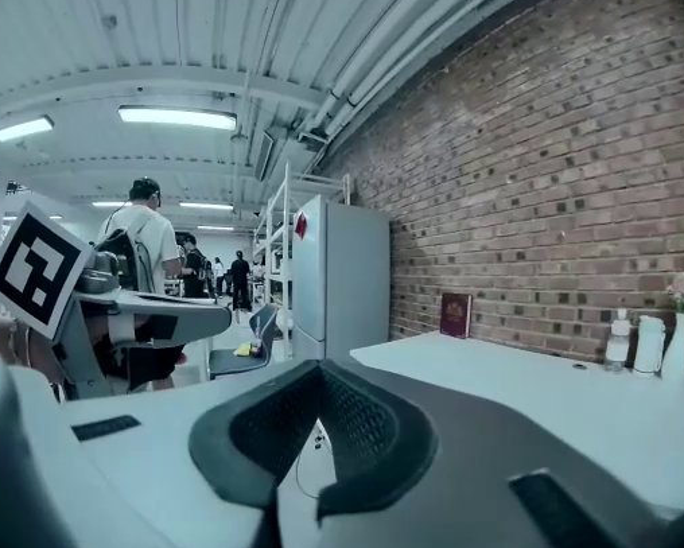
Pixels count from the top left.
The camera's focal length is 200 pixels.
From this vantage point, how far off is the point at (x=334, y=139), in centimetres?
Approx. 223 centimetres
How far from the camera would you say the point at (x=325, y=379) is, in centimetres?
Approx. 10 centimetres
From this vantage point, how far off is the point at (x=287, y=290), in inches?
Approx. 63 inches
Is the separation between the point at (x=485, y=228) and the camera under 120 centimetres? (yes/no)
Yes
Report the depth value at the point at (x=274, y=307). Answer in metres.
Approx. 1.46 metres
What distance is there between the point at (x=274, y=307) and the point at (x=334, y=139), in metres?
Approx. 2.12 metres
